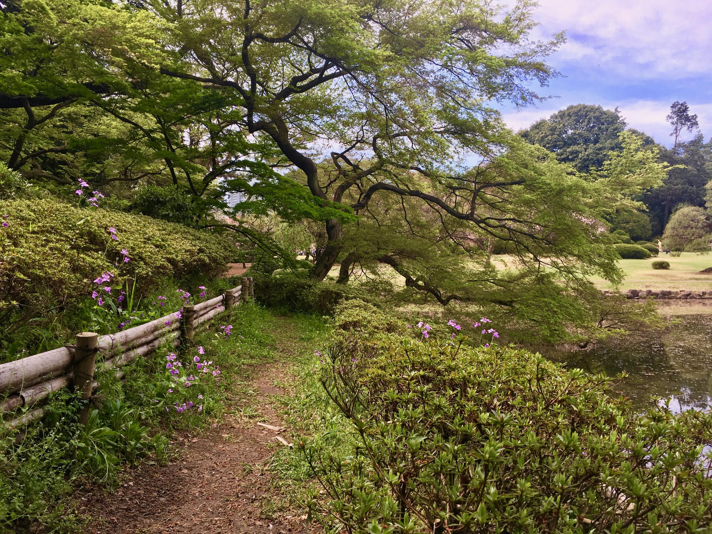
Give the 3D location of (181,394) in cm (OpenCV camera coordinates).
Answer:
(-171, 125, 381)

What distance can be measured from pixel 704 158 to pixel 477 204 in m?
39.2

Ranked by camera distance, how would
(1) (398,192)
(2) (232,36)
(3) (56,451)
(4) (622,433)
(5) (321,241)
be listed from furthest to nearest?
(5) (321,241), (1) (398,192), (2) (232,36), (3) (56,451), (4) (622,433)

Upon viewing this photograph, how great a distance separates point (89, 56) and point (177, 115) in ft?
6.28

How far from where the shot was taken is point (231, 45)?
9461mm

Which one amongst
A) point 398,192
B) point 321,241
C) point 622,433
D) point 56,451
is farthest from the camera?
point 321,241

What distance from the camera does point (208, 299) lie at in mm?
6816

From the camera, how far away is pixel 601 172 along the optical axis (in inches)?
436

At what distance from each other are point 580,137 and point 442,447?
41.7 metres

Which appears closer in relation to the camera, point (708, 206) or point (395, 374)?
point (395, 374)

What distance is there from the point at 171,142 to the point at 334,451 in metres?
8.39

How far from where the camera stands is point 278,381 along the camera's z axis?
498 cm

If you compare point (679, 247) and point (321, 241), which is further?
point (679, 247)

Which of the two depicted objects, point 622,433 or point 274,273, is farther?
point 274,273

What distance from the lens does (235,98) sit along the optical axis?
8.70 m

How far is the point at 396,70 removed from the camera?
342 inches

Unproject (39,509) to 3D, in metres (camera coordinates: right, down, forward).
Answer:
(-1.71, 1.31, 2.11)

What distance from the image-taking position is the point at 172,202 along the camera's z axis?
824 cm

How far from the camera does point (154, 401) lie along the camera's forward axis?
3.55 m

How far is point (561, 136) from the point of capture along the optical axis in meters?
35.8

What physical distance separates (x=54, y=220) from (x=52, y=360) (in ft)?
7.02

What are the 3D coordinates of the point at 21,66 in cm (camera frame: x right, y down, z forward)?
(-681, -408, 793)

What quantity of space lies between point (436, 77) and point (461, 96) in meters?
0.78
